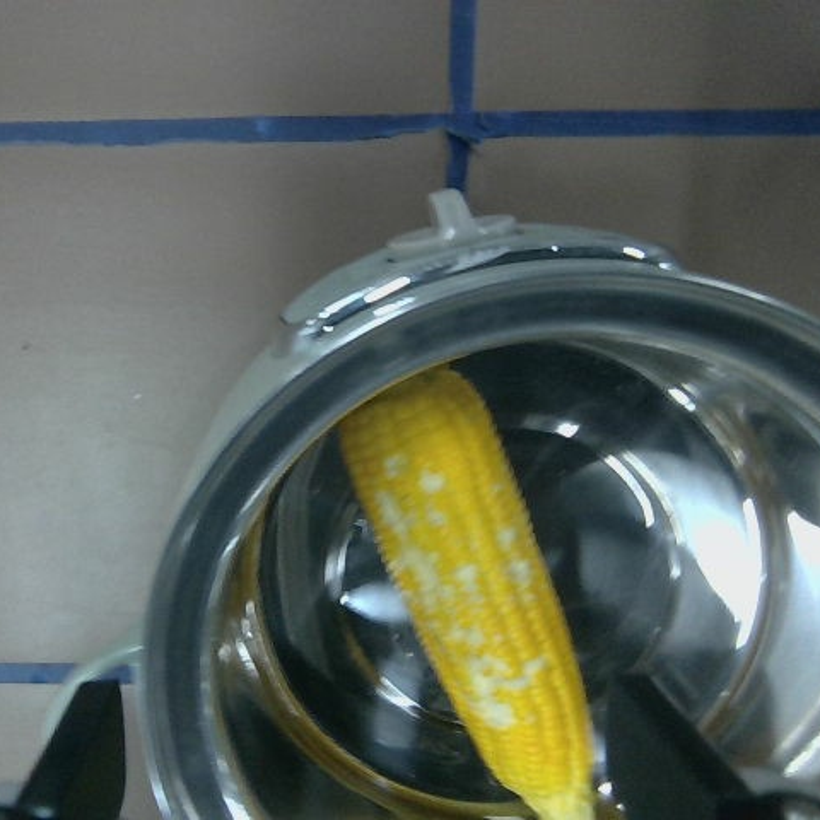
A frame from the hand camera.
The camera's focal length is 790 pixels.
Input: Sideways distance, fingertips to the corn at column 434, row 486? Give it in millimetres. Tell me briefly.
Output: For the corn: 30 mm to the right.
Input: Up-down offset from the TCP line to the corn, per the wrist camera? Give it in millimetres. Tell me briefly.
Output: Roughly 24 mm up.
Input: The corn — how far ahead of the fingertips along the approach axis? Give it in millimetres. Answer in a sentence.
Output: The corn is 93 mm ahead.
